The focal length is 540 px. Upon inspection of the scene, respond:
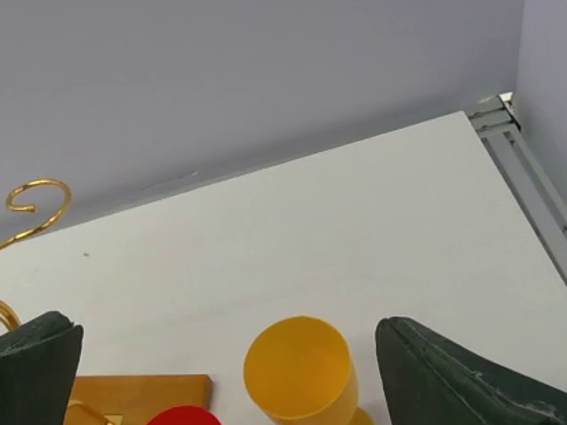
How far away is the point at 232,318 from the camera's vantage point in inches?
25.12

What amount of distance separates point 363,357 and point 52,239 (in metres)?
0.524

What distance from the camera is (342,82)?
0.752 meters

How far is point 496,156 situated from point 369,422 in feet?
1.289

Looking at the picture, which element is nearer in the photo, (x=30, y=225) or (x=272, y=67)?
(x=272, y=67)

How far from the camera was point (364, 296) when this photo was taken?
618 millimetres

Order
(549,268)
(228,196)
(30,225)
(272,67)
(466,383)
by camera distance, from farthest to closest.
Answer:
(30,225) → (228,196) → (272,67) → (549,268) → (466,383)

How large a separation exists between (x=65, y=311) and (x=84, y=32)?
36.5 cm

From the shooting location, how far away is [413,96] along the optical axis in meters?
0.787

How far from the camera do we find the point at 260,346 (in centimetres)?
41.9

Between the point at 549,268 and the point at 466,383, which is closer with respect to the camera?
the point at 466,383

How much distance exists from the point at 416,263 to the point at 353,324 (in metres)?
0.104

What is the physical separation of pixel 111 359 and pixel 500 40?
642 mm

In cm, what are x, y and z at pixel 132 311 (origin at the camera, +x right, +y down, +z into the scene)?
(-19.7, 13.0, 68.2)

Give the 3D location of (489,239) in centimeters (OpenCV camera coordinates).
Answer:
(23.2, 3.1, 63.1)

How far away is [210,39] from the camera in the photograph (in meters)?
0.674

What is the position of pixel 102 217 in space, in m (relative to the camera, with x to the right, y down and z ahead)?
(-0.282, 0.007, 0.821)

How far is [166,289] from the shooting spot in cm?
69.2

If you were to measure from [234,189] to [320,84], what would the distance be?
0.618ft

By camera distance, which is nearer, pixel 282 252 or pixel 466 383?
pixel 466 383

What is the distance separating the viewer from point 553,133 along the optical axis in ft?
2.266

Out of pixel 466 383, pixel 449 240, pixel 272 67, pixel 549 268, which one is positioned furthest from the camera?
pixel 272 67

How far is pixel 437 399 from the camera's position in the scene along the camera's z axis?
0.108m
